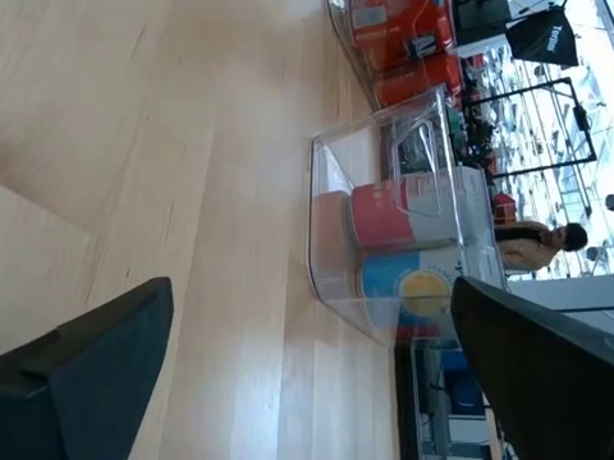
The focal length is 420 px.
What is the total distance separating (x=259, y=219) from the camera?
0.809ft

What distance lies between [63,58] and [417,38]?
496 millimetres

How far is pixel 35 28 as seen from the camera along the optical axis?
0.129 meters

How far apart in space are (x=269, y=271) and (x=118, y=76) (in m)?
0.134

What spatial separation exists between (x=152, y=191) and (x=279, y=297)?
0.114 meters

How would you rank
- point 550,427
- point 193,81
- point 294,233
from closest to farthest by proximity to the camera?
point 550,427 < point 193,81 < point 294,233

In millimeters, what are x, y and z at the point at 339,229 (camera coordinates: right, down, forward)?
(28, -1, 371)

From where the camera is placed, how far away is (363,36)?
0.528 metres

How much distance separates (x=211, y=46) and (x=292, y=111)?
4.21 inches

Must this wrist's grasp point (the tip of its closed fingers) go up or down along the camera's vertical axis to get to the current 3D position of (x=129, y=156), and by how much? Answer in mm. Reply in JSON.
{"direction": "up", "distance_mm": 48}

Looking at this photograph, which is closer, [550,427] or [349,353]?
[550,427]

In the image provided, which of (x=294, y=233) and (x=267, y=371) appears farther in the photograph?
(x=294, y=233)

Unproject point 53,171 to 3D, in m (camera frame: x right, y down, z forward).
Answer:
(-0.081, -0.019, 0.126)

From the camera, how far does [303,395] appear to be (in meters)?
0.260

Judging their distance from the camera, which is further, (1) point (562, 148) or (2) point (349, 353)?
(1) point (562, 148)

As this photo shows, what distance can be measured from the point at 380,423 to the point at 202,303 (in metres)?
0.283

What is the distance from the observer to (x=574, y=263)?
3742 millimetres

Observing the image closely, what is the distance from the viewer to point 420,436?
1.543ft

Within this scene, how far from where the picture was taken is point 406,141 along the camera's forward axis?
37.4 centimetres

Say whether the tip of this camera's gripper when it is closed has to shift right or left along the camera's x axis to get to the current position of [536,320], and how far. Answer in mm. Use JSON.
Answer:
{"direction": "right", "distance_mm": 43}

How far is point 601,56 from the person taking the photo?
366.1cm

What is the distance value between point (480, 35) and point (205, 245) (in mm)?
3592

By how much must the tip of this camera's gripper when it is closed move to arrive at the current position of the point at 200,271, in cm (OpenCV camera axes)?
(-5.1, 0.0, 7.7)

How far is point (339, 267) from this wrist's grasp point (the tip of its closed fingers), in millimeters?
247

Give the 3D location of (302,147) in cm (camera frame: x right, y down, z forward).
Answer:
(-0.4, -6.6, 33.3)

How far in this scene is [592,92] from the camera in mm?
3671

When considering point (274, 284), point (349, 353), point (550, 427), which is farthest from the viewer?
point (349, 353)
